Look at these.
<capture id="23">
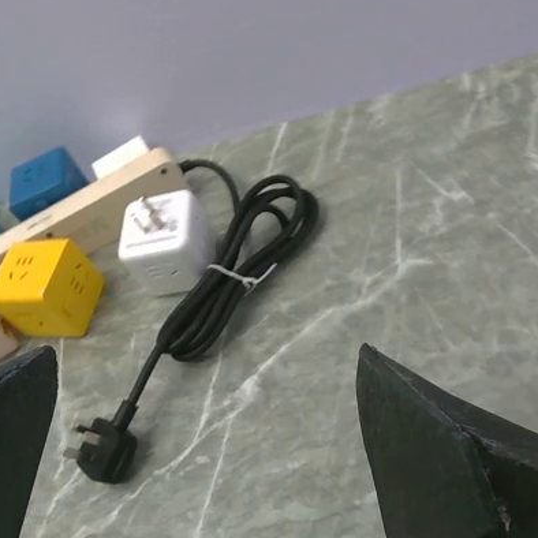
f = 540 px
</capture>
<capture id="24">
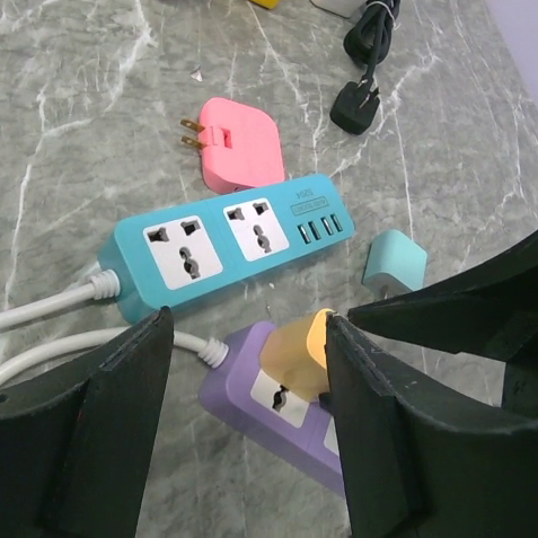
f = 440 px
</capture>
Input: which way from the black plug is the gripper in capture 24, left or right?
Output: left
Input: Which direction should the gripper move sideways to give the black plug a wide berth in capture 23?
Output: right
